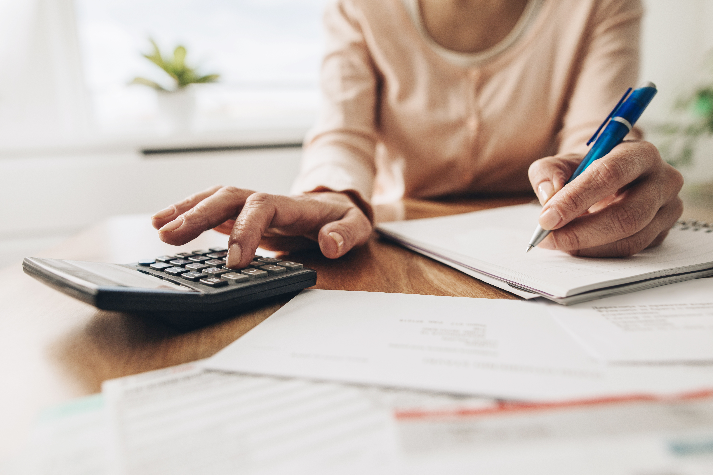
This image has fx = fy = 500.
Question: How much jaw opening does the white flower pot require? Reply in plain English.
Answer: From the image, the width of the white flower pot is estimated at 86 millimetres.

Question: From the camera's point of view, which is nearer: the blue pen or the white flower pot? Reply in plain English.
Answer: Between the blue pen and the white flower pot, the one closer to the camera is the blue pen.

Question: Please determine how far apart the blue pen @ 608,136 and the white flower pot @ 177,110 are. Reply in plain English.
Answer: Measured in 3D, the distance from the blue pen @ 608,136 to the white flower pot @ 177,110 is 841 millimetres.

Question: How far off is the pen clip from whoever took this picture? Reply in plain English.
Answer: Relative to the camera, the pen clip sits at a depth of 321 millimetres.

